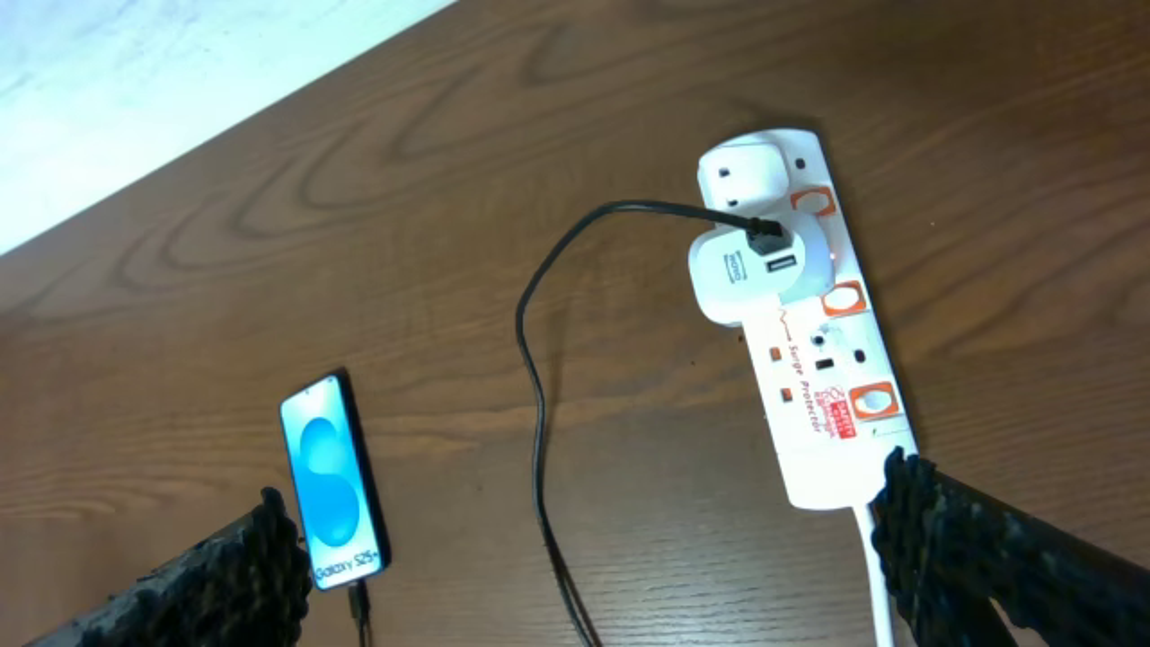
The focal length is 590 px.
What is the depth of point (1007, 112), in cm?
30.0
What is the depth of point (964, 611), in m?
0.068
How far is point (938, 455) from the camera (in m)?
0.296
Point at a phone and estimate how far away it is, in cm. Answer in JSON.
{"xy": [342, 514], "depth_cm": 44.9}
